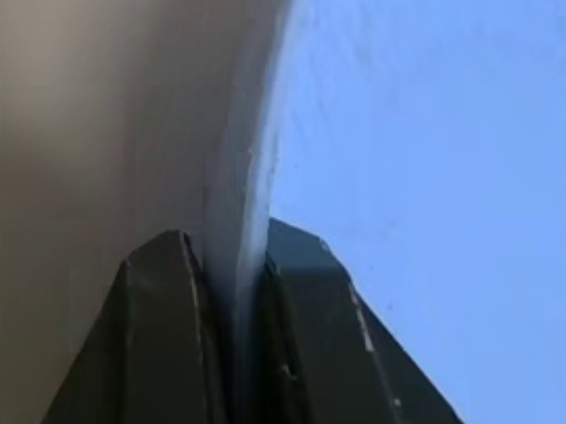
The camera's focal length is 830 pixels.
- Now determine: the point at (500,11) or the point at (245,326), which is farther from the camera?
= point at (500,11)
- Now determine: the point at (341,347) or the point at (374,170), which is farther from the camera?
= point at (374,170)
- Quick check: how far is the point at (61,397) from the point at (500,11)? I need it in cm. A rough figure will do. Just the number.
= 13
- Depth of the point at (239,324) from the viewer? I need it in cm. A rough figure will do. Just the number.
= 8
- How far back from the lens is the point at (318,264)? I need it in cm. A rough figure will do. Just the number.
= 8
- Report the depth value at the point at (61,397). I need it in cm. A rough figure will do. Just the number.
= 7
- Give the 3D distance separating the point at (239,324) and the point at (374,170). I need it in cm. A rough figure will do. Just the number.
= 6
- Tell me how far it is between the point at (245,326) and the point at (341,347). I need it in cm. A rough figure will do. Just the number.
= 1
